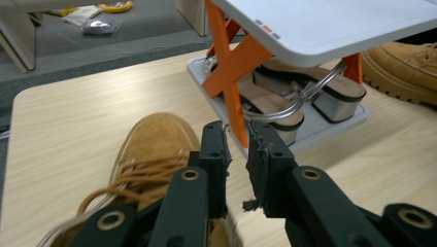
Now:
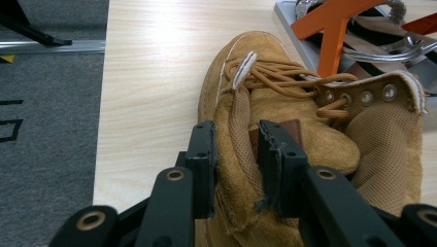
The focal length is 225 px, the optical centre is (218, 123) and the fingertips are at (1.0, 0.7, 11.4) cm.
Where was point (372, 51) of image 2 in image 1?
[270, 103]
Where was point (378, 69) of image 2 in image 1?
[278, 124]
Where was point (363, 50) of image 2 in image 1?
[262, 104]
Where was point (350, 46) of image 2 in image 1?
[250, 102]
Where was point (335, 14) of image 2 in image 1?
[226, 80]
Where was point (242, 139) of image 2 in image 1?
out of view
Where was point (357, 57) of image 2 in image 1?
[253, 119]
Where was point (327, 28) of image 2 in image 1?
[224, 90]
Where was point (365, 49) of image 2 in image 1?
[264, 102]
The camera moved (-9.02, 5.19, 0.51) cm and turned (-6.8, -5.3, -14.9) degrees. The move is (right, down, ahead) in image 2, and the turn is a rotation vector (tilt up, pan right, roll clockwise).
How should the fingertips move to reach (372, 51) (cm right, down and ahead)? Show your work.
Match in image 1: (270, 103)
Lens distortion: small
Without the rotation = (270, 103) rotated by (6.8, 5.3, 14.9) degrees = (300, 93)
Shift in x = 300 - 372 = -72 px
Pixels from centre = 300 - 218 = 82 px
Depth = (focal length * move right - pixels from centre * move ahead) / shift = (225 * (-9.02) - 82 * 0.51) / (-72) = (-2029.5 - 41.82) / (-72) = -2071.32 / (-72) = 28.8 cm
Right of the camera ≈ 20.0 cm
Down from the camera ≈ -9.3 cm
From the fingertips = (right, down, depth) - fingertips = (20.0, -9.3, 28.8) - (1.0, 0.7, 11.4) = (19.0, -10.0, 17.4) cm
If I closed now, would that point be between the fingertips? no
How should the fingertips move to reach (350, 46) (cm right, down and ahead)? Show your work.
Match in image 1: (250, 102)
Lens distortion: small
Without the rotation = (250, 102) rotated by (6.8, 5.3, 14.9) degrees = (280, 86)
Shift in x = 280 - 350 = -70 px
Pixels from centre = 280 - 218 = 62 px
Depth = (focal length * move right - pixels from centre * move ahead) / shift = (225 * (-9.02) - 62 * 0.51) / (-70) = (-2029.5 - 31.62) / (-70) = -2061.12 / (-70) = 29.4 cm
Right of the camera ≈ 17.5 cm
Down from the camera ≈ -10.2 cm
From the fingertips = (right, down, depth) - fingertips = (17.5, -10.2, 29.4) - (1.0, 0.7, 11.4) = (16.5, -10.9, 18.0) cm
If I closed now, would that point be between the fingertips? no
